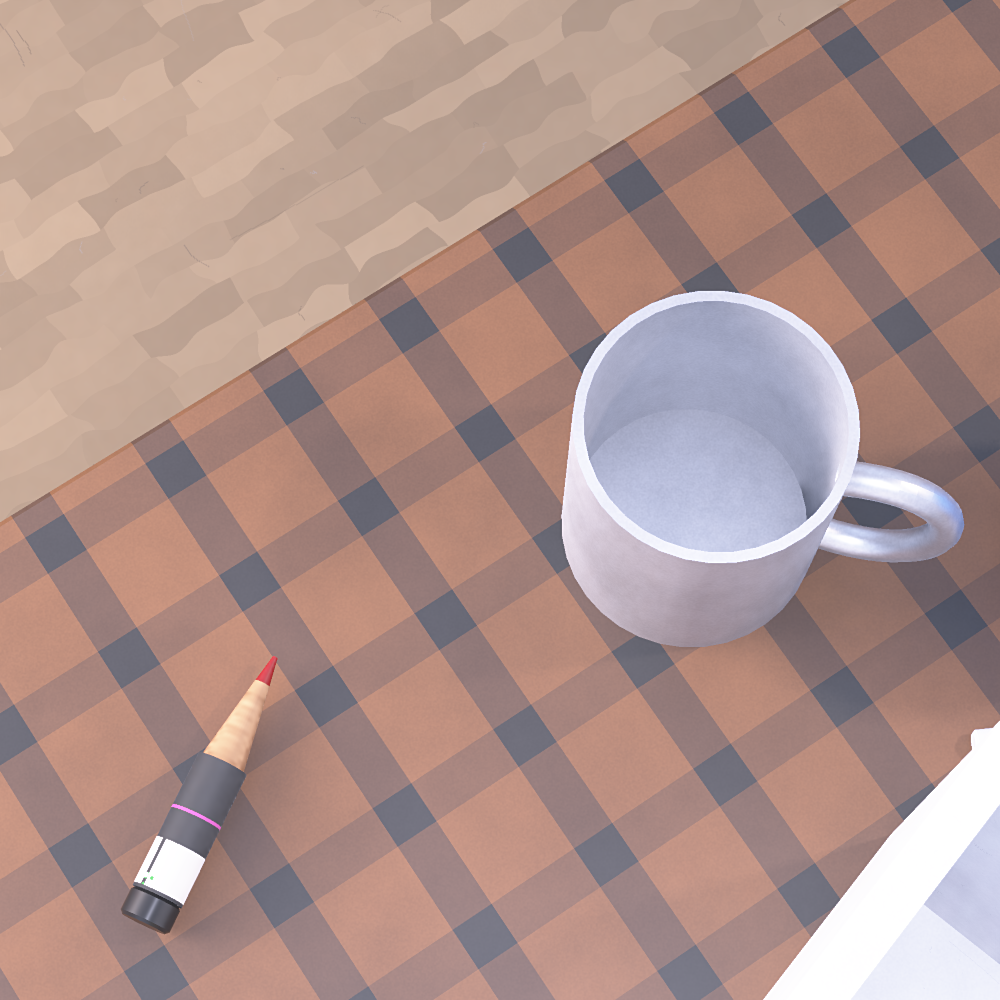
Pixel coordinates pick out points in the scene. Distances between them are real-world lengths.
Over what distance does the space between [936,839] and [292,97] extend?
1.182 m

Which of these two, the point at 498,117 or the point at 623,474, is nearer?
the point at 623,474

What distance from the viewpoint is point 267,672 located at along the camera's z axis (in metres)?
0.743

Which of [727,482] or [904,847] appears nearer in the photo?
[904,847]

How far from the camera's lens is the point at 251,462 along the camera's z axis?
30.40 inches

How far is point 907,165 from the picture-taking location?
2.635ft

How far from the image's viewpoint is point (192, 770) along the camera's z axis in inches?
28.79

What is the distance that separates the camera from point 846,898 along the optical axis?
0.689 m

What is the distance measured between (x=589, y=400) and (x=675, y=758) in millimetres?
119

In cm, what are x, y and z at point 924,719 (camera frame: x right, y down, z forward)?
(12.7, 6.6, 75.0)

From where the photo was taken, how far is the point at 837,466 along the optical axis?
69.5 centimetres

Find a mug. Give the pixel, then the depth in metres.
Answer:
(722,470), 0.768 metres

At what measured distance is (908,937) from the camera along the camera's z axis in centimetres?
72.8

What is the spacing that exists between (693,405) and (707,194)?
75 millimetres

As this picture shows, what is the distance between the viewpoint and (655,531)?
30.02 inches

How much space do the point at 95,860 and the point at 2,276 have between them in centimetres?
95.6

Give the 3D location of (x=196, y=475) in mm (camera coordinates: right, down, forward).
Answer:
(-94, -8, 771)

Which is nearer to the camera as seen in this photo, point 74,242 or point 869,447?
point 869,447
